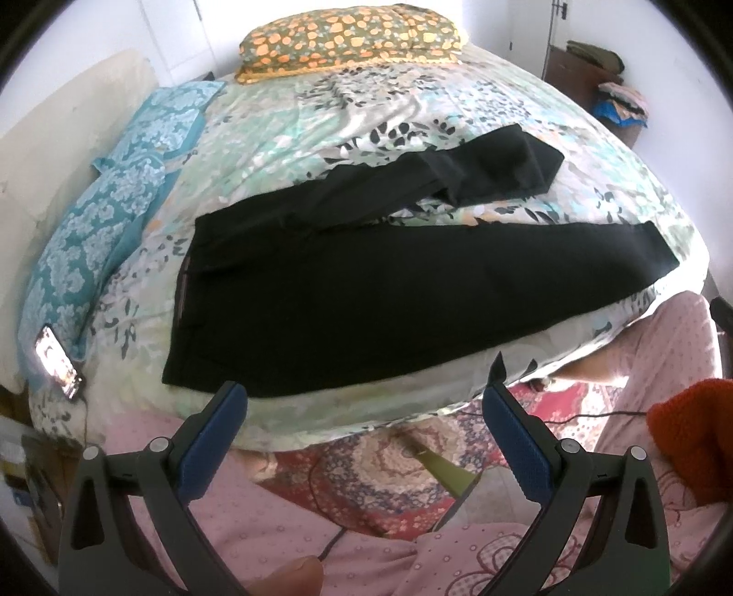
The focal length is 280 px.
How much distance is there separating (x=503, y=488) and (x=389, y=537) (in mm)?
567

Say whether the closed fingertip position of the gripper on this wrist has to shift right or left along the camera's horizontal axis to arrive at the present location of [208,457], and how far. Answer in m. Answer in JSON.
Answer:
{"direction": "left", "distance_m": 0.049}

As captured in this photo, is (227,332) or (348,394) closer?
(348,394)

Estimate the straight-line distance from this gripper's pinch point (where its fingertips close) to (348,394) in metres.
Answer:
0.190

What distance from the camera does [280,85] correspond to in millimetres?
854

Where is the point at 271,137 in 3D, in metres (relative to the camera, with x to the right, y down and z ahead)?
(-0.236, -0.434, 0.616)

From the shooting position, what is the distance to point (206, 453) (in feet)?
0.233

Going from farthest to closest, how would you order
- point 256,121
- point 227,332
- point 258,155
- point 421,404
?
point 256,121
point 258,155
point 227,332
point 421,404

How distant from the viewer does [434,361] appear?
30.9cm

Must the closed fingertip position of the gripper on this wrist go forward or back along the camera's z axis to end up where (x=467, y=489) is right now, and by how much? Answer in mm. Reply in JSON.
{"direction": "forward", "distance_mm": 72}

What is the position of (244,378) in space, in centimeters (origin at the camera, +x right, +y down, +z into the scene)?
(-14.4, 9.2, 31.5)

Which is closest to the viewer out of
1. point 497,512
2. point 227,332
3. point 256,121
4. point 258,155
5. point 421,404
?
point 497,512

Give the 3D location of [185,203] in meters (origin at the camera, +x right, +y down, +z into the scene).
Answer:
(-0.413, -0.235, 0.537)

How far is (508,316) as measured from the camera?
0.319 metres

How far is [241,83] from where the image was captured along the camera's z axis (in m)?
0.919

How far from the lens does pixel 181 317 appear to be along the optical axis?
0.366 metres

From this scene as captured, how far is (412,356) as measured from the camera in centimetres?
31.3

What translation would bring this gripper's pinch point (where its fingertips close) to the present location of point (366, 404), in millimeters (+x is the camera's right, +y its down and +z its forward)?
(6, 80, 175)

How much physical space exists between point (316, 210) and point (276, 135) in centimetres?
40.6

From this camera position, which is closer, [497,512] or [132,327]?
[497,512]

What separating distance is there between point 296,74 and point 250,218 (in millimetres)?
918

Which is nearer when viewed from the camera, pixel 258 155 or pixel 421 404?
pixel 421 404

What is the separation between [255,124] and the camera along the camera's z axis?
673 millimetres

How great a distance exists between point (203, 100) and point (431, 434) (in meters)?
1.470

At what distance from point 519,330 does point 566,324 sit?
0.269ft

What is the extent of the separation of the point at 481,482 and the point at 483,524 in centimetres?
4.1

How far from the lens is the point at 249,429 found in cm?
30.0
